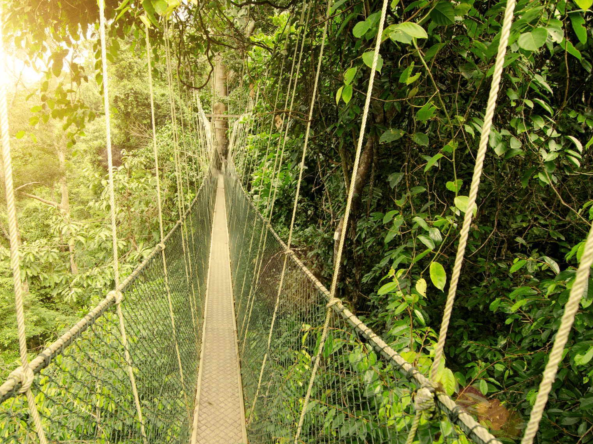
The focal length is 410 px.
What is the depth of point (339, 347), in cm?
176.5
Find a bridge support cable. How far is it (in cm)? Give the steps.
Position in the image: (158, 207)
Edge pixels: (144, 25), (186, 408)
Span in the image = √((186 − 144)² + (408 − 25)²) = 385 px
Real span ≈ 230.0 cm
Distance = focal length × real span / span in the image = 410 × 230.0 / 385 = 244.9 cm
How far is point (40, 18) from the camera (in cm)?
232.0
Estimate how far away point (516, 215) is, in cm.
209.5
